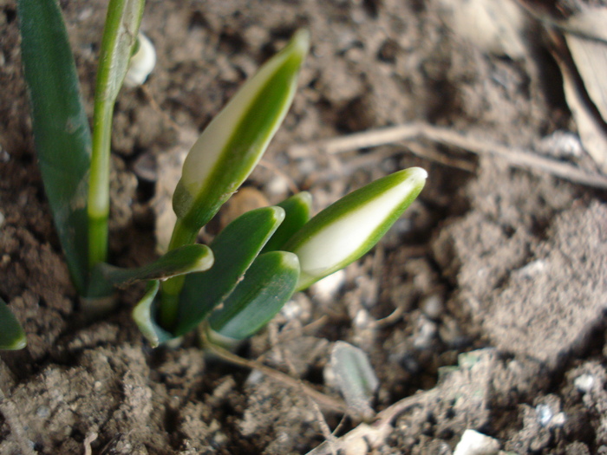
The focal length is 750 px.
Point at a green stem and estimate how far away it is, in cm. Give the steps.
Pixel: (100, 183)
Edges: (91, 268), (103, 100)
Size in the image = sqrt((103 - 91)^2 + (268 - 100)^2) = 168 px
True size: about 2.3 cm
Distance = focal length * true size / size in the image = 750 * 2.3 / 168 = 10.3 cm
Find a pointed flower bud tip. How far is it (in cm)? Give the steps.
Pixel: (353, 224)
Edges: (297, 285), (424, 171)
Size in the image = sqrt((424 - 297)^2 + (285 - 171)^2) = 171 px
True size: about 2.2 cm
Distance = focal length * true size / size in the image = 750 * 2.2 / 171 = 9.6 cm
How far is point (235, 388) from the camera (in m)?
0.117
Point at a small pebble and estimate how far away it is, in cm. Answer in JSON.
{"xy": [476, 444], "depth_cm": 11.2}
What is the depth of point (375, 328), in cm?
13.0
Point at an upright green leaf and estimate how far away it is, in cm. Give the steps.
Pixel: (225, 265)
Edges: (174, 332), (271, 207)
Size in the image = sqrt((271 - 174)^2 + (332 - 207)^2) = 158 px
True size: about 2.2 cm
Distance = focal length * true size / size in the image = 750 * 2.2 / 158 = 10.4 cm
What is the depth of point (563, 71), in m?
0.142
